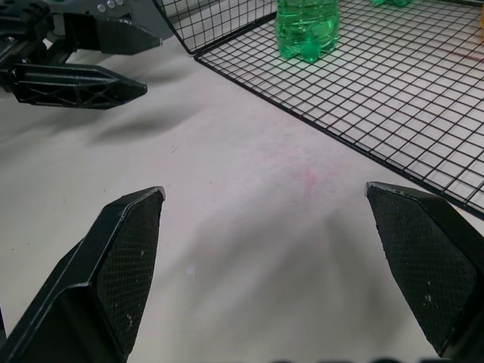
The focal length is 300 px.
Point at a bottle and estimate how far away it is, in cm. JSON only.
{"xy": [306, 23], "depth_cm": 26.0}
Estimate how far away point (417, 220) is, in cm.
7.4
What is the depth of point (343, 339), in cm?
12.8
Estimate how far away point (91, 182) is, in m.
0.220
